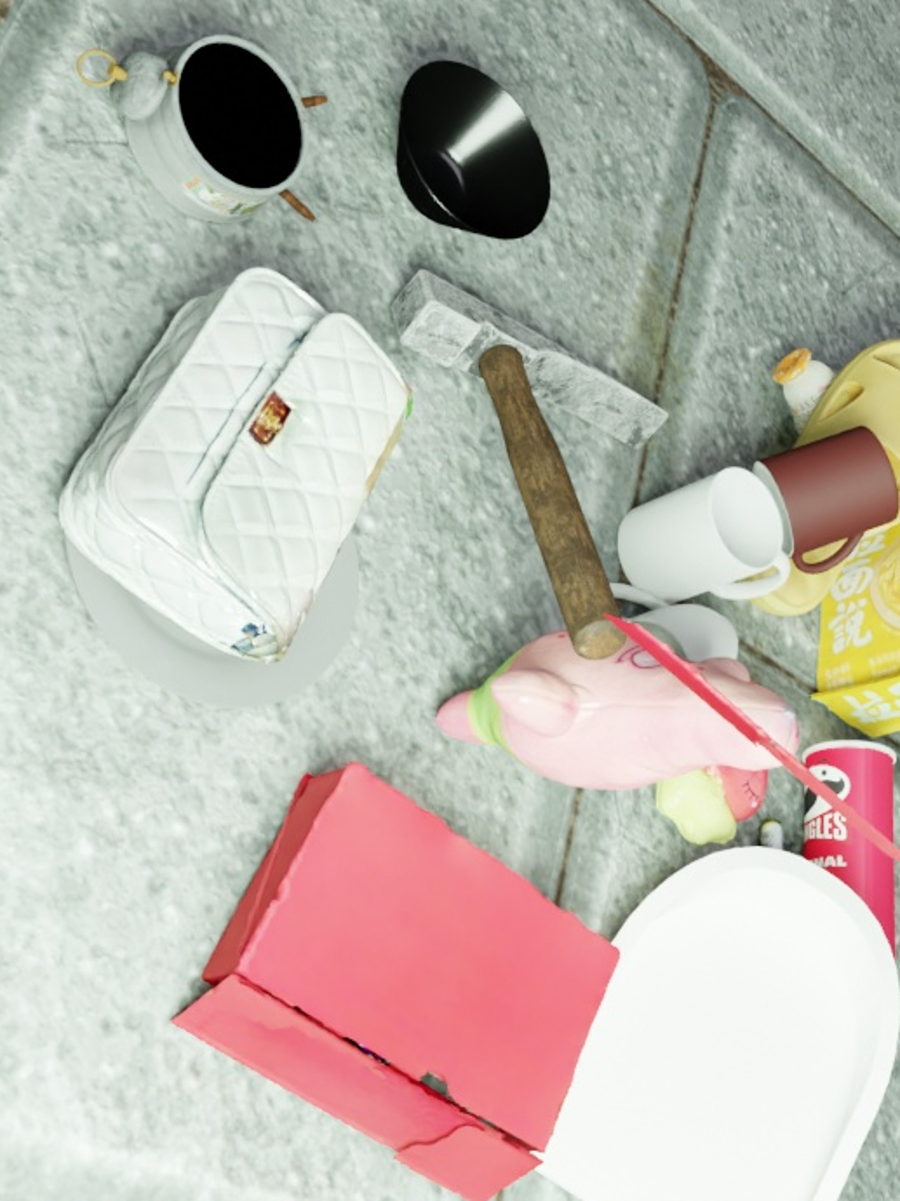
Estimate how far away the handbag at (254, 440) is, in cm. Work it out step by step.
Edges: (344, 313), (146, 607)
Actual span parallel to the image plane ≈ 19.1 cm
Span in the image = sqrt((344 - 146)^2 + (607 - 313)^2) = 354 px
Focal length ≈ 1600 px
Depth = focal length * actual span / span in the image = 1600 * 19.1 / 354 = 86.3 cm
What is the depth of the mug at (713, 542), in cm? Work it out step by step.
Edges: (617, 535), (787, 535)
Actual span parallel to the image plane ≈ 12.0 cm
Span in the image = 787 - 617 = 170 px
Depth = focal length * actual span / span in the image = 1600 * 12.0 / 170 = 112.9 cm
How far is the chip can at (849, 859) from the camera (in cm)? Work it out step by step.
Edges: (890, 749), (890, 952)
Actual span parallel to the image plane ≈ 14.6 cm
Span in the image = 952 - 749 = 203 px
Depth = focal length * actual span / span in the image = 1600 * 14.6 / 203 = 115.1 cm
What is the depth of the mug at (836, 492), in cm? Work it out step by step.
Edges: (784, 520), (895, 475)
Actual span parallel to the image plane ≈ 8.6 cm
Span in the image = sqrt((895 - 784)^2 + (520 - 475)^2) = 120 px
Depth = focal length * actual span / span in the image = 1600 * 8.6 / 120 = 114.7 cm
